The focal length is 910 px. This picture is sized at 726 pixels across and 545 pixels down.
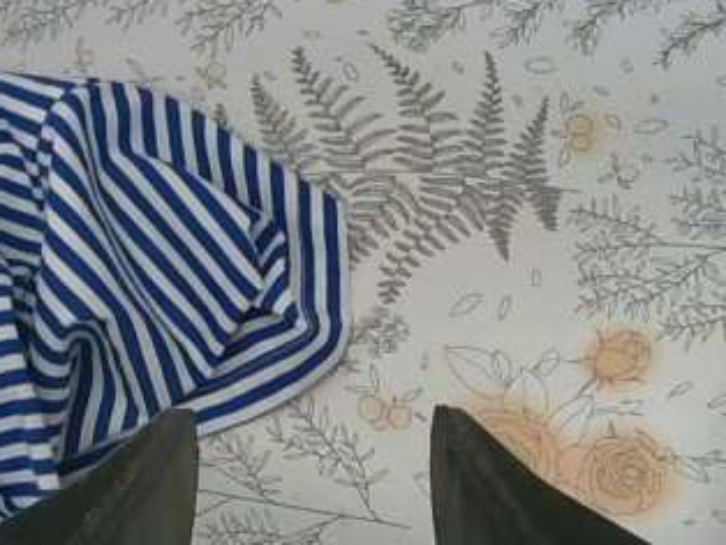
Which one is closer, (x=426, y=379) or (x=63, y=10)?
(x=426, y=379)

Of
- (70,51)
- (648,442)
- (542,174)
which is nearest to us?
(648,442)

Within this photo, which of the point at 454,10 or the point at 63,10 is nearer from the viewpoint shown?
the point at 454,10

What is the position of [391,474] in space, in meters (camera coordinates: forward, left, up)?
(0.317, -0.010, -0.071)

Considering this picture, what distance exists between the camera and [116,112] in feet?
1.048

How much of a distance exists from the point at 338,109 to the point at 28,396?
154 mm

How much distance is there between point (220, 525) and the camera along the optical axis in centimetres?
32.3

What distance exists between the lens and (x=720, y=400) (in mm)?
305

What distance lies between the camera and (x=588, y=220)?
0.323 meters

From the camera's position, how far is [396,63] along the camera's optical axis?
34.6 centimetres

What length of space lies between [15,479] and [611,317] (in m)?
0.208

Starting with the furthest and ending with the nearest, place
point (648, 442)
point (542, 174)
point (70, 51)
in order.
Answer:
point (70, 51), point (542, 174), point (648, 442)

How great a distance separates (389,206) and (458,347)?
0.189 feet

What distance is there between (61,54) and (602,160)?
0.218m

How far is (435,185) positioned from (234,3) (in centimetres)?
11.1

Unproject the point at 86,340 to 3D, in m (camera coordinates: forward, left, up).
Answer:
(0.291, 0.090, -0.022)

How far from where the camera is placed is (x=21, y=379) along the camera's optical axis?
280mm

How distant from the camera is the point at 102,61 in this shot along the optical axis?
0.366 m

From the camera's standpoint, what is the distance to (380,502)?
316mm

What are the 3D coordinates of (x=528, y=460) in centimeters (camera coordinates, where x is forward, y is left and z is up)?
(31.1, -5.6, -6.5)

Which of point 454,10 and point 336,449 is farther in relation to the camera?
point 454,10

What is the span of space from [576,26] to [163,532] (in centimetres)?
27.4

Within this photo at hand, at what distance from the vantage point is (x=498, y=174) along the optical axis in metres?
0.332
